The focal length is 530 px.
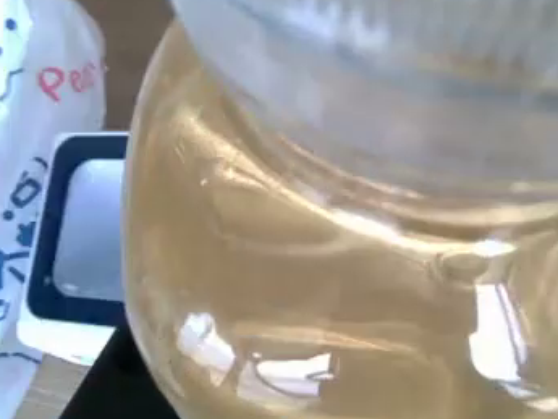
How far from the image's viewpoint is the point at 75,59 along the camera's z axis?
25.5cm

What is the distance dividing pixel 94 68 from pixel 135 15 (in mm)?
98

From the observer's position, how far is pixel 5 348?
278 millimetres

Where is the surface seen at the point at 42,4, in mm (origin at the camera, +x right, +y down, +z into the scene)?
(-104, -91, 243)

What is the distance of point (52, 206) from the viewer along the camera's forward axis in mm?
247

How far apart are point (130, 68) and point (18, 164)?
117 millimetres

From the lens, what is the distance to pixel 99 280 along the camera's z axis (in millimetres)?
234

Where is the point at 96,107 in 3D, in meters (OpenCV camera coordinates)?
(-0.091, -0.051, 0.271)

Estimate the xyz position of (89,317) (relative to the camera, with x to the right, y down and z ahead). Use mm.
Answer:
(-81, 47, 228)

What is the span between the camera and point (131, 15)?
349 millimetres

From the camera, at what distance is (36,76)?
0.789 ft

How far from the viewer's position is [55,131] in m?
0.251

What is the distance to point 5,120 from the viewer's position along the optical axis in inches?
9.12

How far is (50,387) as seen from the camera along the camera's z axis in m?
0.282

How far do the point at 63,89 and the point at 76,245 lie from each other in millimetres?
73
